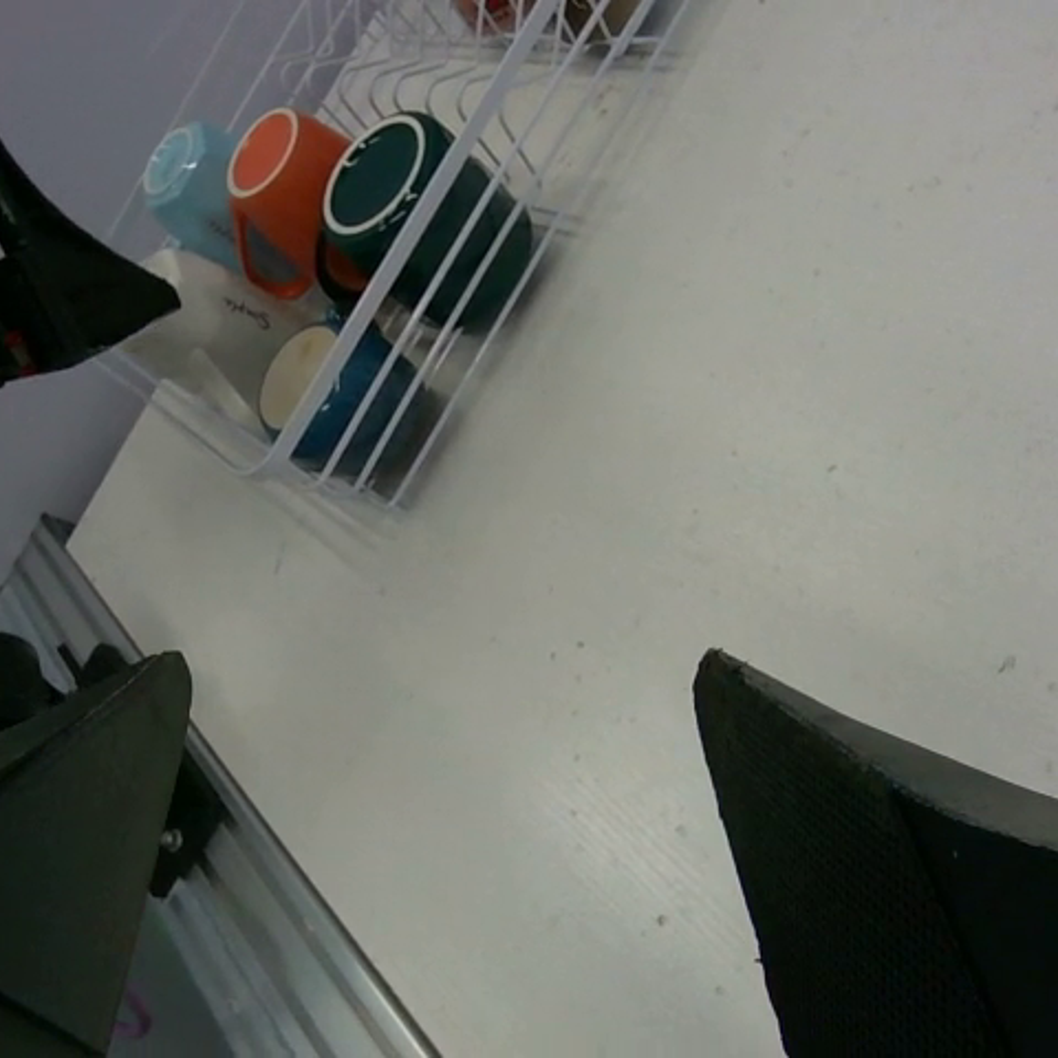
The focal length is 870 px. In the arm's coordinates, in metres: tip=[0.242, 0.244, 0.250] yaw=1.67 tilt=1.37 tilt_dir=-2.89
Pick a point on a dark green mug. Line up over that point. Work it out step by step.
Dark green mug: pixel (380, 177)
Spot straight below the gripper: (828, 803)
Offset right in the image ≈ -0.132 m
Offset up in the image ≈ 0.307 m
Image right, in the arm's axes = (cos(yaw), sin(yaw)) = (cos(1.67), sin(1.67)) = (-0.099, 0.995)
Image up, in the arm's axes = (-sin(yaw), cos(yaw)) = (-0.995, -0.099)
Move = offset right × image right + offset up × image up = -0.132 × (-0.099, 0.995) + 0.307 × (-0.995, -0.099) = (-0.292, -0.162) m
New position = tip + move = (0.242, 0.244) + (-0.292, -0.162) = (-0.050, 0.082) m
Distance to move = √((-0.292)² + (-0.162)²) = 0.334 m
Lined up to begin with (within 0.02 m)? 0.334 ≥ 0.02, so no
